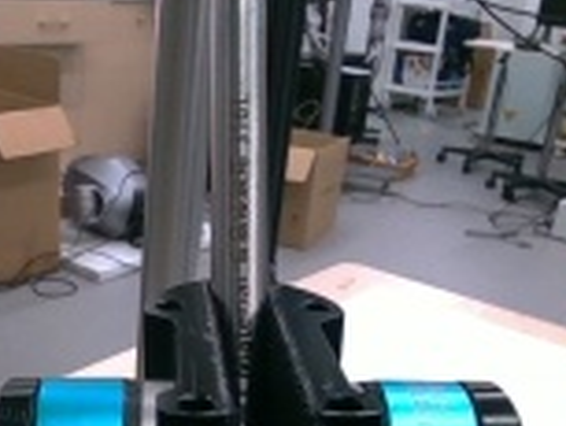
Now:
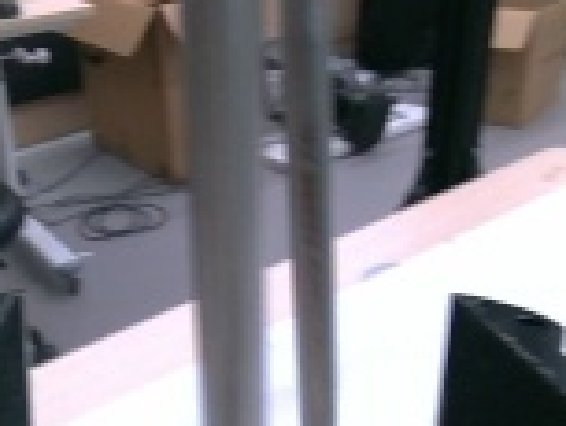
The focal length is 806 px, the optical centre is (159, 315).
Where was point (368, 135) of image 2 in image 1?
hidden
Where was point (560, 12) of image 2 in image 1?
[335, 153]
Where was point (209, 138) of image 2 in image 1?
[168, 221]
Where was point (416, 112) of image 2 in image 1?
[214, 231]
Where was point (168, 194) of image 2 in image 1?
out of view
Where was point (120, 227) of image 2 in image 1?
out of view
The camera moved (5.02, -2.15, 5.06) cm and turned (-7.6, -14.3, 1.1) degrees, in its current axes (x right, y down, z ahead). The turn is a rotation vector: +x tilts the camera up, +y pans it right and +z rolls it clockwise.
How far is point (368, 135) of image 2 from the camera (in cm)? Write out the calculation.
Same point in image 1: hidden, so can't triangulate
Depth ≈ 263.0 cm
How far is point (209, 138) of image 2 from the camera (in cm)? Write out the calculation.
Same point in image 1: (168, 221)
Lens distortion: small
Corrected for the turn = (168, 221) rotated by (7.6, 14.3, -1.1) degrees = (374, 102)
Disparity in x = 374 − 209 = 165 px
Pixels from centre = 374 − 159 = 215 px
Depth = (focal length × move right − pixels from centre × move ahead) / disparity = (806 × 5.02 − 215 × 5.06) / 165 = (4046.12 − 1087.9) / 165 = 2958.22 / 165 = 17.9 cm
